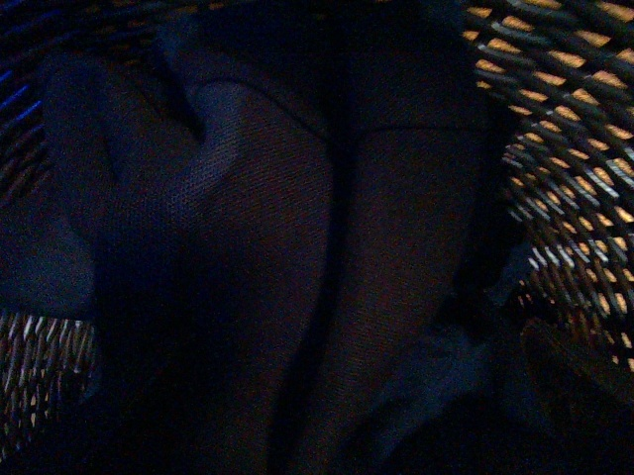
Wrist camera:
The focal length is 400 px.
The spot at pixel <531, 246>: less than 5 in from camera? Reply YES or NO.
NO

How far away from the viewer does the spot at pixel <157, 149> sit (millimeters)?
about 96 mm

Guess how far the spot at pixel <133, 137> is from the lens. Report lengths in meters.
about 0.103 m

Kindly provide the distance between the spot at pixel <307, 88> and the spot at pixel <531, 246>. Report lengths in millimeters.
about 162 mm

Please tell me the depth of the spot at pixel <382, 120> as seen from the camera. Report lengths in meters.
about 0.090 m

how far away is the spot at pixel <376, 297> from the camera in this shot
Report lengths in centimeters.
about 8.7 cm

